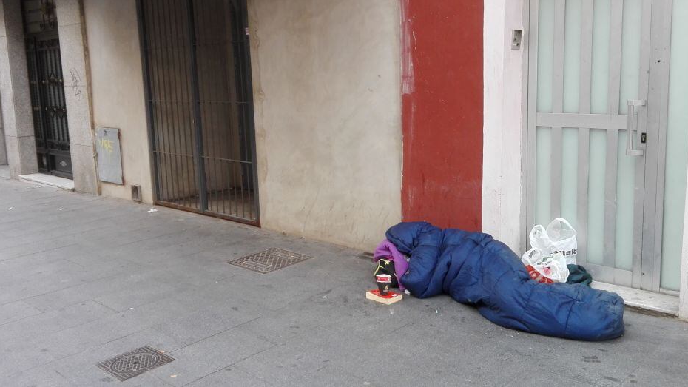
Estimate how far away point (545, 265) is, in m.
4.504
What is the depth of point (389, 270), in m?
4.766
